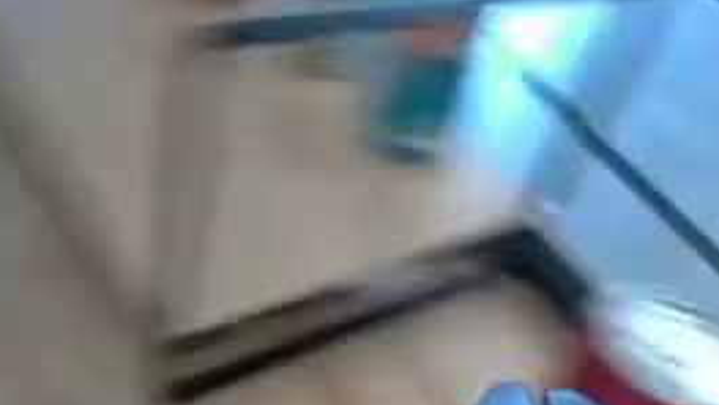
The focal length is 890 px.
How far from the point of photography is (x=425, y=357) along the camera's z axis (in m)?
0.423

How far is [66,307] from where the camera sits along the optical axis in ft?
1.315

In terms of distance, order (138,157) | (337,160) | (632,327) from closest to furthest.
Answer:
(632,327) < (138,157) < (337,160)

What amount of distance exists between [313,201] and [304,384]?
8.4 centimetres

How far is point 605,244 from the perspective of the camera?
1.895 metres

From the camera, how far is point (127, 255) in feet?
1.217

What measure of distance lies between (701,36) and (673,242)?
110.6 centimetres

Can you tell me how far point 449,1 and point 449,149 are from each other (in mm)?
89

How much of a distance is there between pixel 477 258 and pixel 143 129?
17.3 centimetres

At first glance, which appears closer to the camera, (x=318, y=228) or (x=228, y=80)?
(x=318, y=228)

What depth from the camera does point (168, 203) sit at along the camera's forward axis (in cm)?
39.7

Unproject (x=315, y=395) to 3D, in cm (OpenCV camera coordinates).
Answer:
(-1.8, 8.6, 39.3)

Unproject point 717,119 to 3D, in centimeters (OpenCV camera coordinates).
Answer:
(101.4, -23.8, 242.9)

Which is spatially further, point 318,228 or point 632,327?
point 318,228

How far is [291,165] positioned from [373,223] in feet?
0.163

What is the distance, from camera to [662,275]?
186.9cm

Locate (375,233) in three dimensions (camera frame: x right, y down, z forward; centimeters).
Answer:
(0.9, 1.5, 41.0)

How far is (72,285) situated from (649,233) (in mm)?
1742

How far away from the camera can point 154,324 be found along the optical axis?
1.147 feet

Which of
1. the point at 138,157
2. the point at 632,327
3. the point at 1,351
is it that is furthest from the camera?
the point at 138,157

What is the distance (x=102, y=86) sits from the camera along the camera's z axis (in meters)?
0.446

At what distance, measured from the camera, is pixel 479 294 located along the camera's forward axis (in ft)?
1.516

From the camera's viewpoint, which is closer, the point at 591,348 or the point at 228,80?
the point at 591,348
